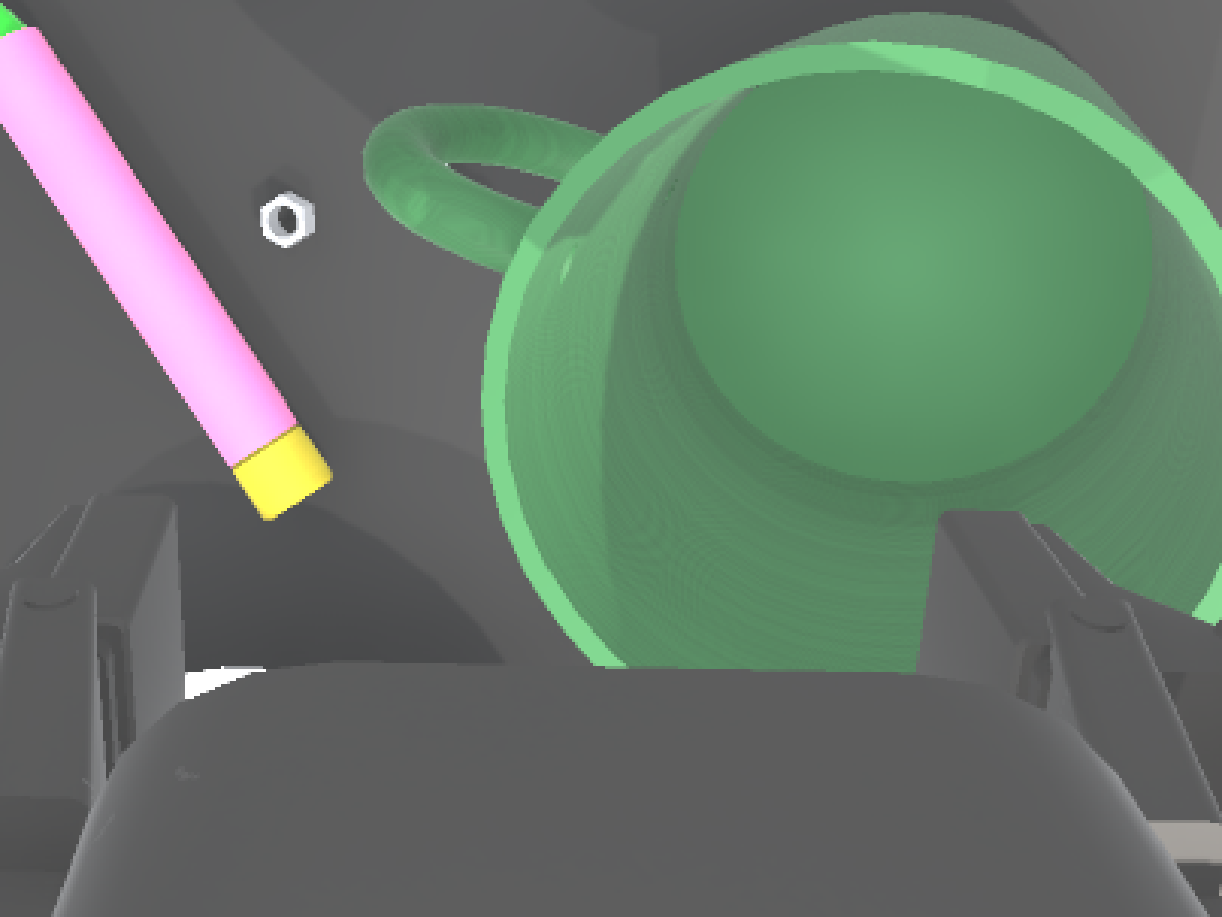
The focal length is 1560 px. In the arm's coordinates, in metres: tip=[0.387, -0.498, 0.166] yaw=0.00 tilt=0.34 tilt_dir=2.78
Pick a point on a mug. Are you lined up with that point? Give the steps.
Mug: pixel (848, 343)
Where the gripper would land: (765, 300)
Offset right in the image ~ 0.015 m
Offset up in the image ~ -0.006 m
Image right, in the arm's axes = (cos(yaw), sin(yaw)) = (cos(0.00), sin(0.00)) = (1.000, 0.000)
Image up, in the arm's axes = (-sin(yaw), cos(yaw)) = (0.000, 1.000)
Move = offset right * image right + offset up * image up = 0.015 * (1.000, 0.000) + (-0.006) * (0.000, 1.000) = (0.015, -0.006) m
Goal = tip + move = (0.387, -0.498) + (0.015, -0.006) = (0.402, -0.504) m
Distance to move = sqrt(0.015**2 + (-0.006)**2) = 0.016 m
Lined up (within 0.02 m)? 0.016 < 0.02, so yes
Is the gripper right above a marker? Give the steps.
Marker: pixel (134, 249)
Where the gripper would land: (765, 300)
Offset right in the image ~ -0.126 m
Offset up in the image ~ 0.002 m
Image right, in the arm's axes = (cos(yaw), sin(yaw)) = (cos(0.00), sin(0.00)) = (1.000, 0.000)
Image up, in the arm's axes = (-sin(yaw), cos(yaw)) = (0.000, 1.000)
Move = offset right * image right + offset up * image up = -0.126 * (1.000, 0.000) + 0.002 * (0.000, 1.000) = (-0.126, 0.002) m
Goal = tip + move = (0.387, -0.498) + (-0.126, 0.002) = (0.261, -0.496) m
Distance to move = sqrt((-0.126)**2 + 0.002**2) = 0.126 m
Lined up (within 0.02 m)? 0.126 >= 0.02, so no
